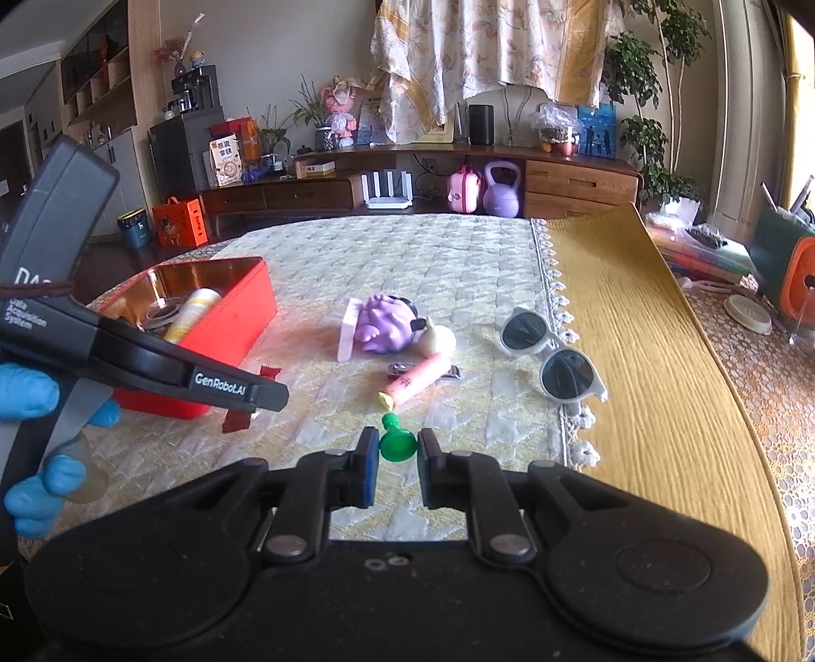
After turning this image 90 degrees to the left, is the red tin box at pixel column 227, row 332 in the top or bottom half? bottom
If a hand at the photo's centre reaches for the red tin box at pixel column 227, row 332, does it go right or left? left
